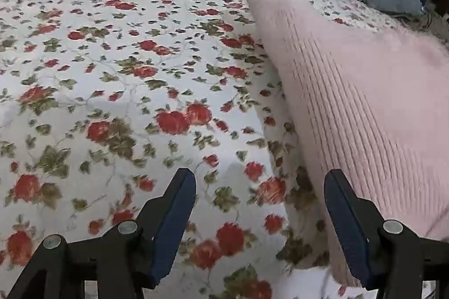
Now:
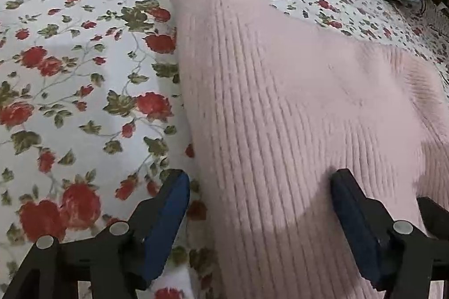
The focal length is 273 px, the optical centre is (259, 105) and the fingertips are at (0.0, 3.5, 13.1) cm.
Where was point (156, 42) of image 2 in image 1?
[228, 42]
